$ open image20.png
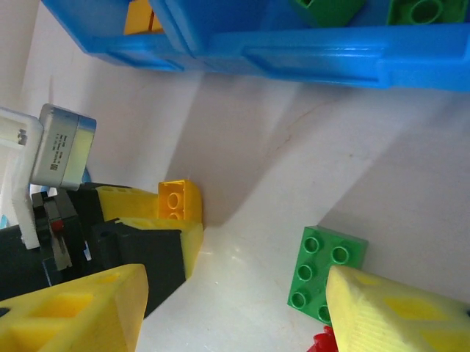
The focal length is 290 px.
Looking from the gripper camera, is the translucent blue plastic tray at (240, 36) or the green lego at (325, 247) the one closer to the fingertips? the green lego
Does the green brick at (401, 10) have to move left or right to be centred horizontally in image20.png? left
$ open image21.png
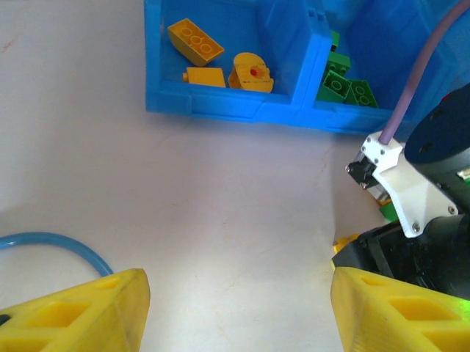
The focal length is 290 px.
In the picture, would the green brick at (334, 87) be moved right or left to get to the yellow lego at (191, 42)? left
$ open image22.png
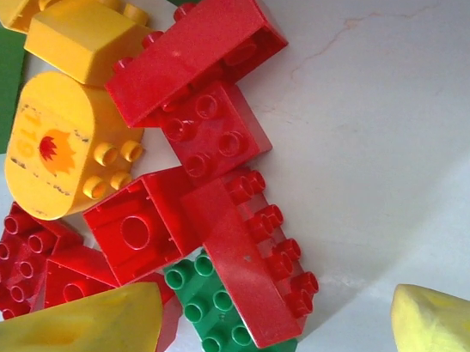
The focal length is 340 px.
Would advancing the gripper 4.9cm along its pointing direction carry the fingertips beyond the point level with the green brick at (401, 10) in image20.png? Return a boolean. false
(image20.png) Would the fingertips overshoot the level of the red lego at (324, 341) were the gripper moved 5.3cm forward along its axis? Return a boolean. true
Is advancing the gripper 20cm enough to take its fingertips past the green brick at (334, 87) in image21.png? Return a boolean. false
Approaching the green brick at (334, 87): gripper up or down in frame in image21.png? up
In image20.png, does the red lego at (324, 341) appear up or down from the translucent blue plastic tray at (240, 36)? down
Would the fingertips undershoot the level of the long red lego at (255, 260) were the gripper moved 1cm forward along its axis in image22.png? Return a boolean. true
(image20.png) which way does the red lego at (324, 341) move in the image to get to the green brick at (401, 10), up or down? up
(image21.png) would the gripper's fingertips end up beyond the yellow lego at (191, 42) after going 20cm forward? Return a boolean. false
